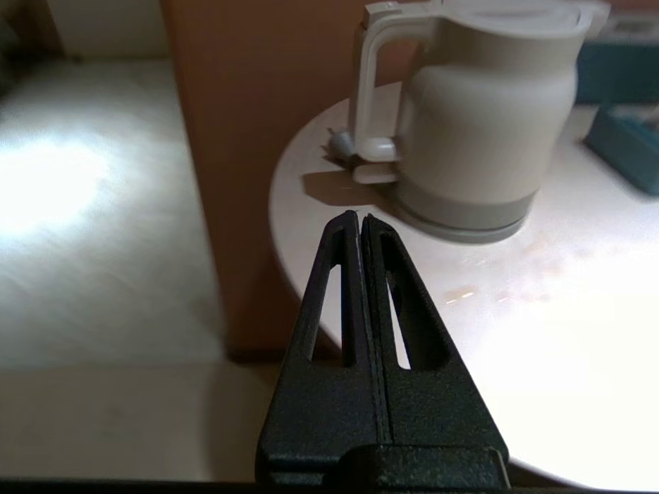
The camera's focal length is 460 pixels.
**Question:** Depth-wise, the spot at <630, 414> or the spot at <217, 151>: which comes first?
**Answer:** spot at <630, 414>

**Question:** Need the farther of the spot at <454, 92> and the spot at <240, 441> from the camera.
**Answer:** spot at <240, 441>

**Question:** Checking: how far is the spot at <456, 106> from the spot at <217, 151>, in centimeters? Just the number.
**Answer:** 43.0

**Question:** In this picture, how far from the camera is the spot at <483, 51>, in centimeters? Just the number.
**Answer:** 31.1

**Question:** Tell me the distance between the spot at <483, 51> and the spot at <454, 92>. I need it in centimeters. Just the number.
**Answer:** 3.2

